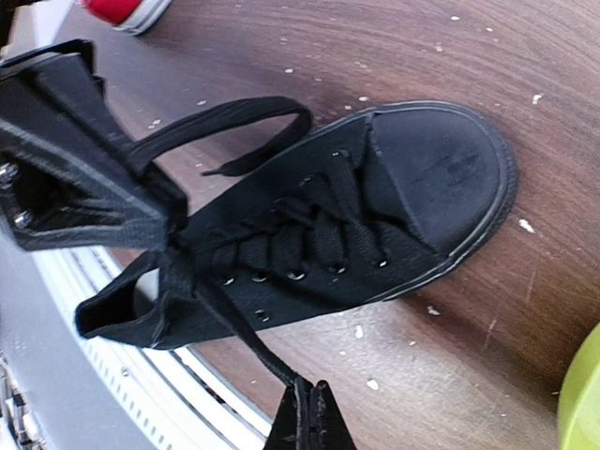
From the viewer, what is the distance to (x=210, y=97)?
0.695ft

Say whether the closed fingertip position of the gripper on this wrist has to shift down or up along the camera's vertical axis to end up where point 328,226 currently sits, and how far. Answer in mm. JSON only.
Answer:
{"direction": "up", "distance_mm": 53}

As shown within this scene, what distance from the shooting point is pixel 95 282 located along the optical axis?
263 mm

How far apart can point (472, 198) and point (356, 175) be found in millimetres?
46

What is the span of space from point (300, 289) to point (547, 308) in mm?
125

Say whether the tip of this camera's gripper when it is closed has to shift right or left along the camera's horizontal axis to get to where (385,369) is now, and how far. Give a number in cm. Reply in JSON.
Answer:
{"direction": "right", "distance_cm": 4.2}

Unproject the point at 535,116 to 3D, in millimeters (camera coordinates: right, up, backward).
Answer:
(120, 55, -129)

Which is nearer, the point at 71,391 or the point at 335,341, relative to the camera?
the point at 335,341

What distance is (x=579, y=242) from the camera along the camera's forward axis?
0.388ft

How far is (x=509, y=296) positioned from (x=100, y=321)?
22.9 centimetres

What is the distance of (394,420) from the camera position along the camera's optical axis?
152 millimetres

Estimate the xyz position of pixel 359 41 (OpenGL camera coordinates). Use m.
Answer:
(0.033, 0.109, -0.169)

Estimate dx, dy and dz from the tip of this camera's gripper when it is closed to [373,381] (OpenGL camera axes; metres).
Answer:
(0.036, -0.033, -0.066)

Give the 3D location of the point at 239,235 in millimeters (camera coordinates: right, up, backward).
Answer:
(-27, -5, -131)

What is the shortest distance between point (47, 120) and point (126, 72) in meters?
0.25

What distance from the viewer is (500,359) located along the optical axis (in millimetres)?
132

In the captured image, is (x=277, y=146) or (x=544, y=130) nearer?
(x=544, y=130)

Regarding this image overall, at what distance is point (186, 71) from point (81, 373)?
0.34 metres

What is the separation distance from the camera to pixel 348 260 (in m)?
0.12

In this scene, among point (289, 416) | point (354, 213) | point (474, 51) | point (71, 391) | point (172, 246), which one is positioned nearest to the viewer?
point (289, 416)

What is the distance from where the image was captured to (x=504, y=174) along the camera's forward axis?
104 millimetres

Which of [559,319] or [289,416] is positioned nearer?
[289,416]

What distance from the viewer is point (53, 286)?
11.94 inches

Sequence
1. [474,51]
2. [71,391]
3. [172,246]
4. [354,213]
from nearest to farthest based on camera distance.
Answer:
[172,246] → [354,213] → [474,51] → [71,391]

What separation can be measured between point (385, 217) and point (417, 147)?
0.03m

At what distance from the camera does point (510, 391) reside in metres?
0.13

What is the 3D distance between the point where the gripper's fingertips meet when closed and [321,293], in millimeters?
43
